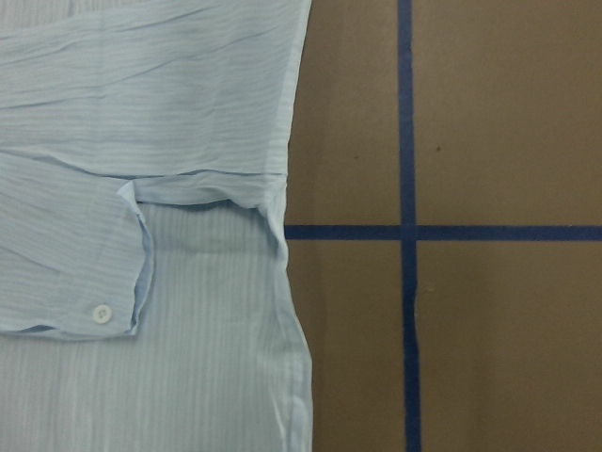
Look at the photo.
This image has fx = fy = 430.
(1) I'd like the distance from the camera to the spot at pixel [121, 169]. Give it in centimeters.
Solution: 30.3 centimeters
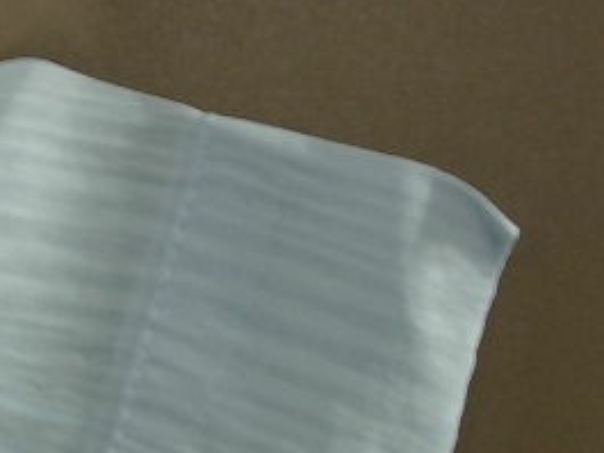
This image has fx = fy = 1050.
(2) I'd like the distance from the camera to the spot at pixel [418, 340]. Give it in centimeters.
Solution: 16.0 centimeters
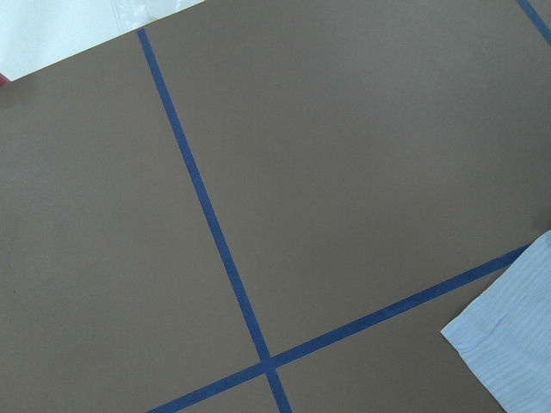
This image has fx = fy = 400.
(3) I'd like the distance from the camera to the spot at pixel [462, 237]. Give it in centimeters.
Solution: 37.3 centimeters
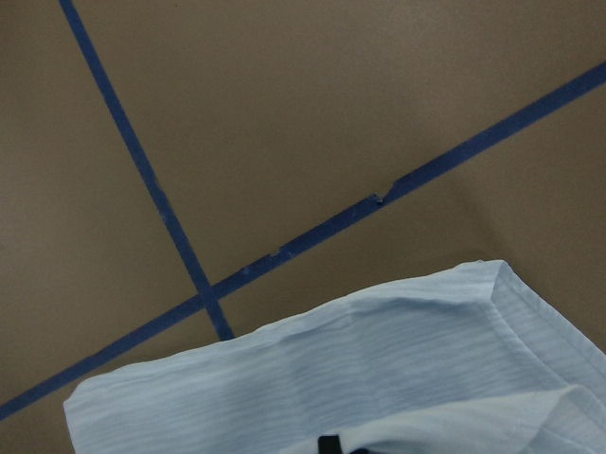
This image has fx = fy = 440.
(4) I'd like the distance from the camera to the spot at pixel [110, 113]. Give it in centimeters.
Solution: 30.6 centimeters
